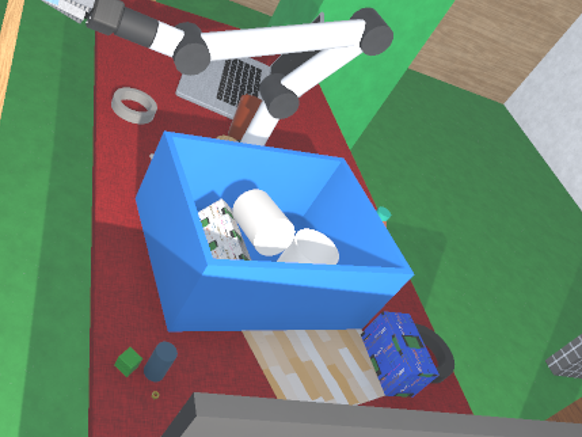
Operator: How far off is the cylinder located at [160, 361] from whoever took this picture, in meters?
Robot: 0.83 m
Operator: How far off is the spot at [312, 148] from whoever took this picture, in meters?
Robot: 1.56 m
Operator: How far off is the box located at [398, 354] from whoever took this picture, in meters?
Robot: 1.06 m
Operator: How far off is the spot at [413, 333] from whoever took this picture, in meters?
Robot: 1.10 m
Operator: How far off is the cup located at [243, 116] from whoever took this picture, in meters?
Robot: 1.36 m
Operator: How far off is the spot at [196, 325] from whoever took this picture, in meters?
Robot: 0.95 m
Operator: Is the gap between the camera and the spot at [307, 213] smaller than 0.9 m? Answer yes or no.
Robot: no
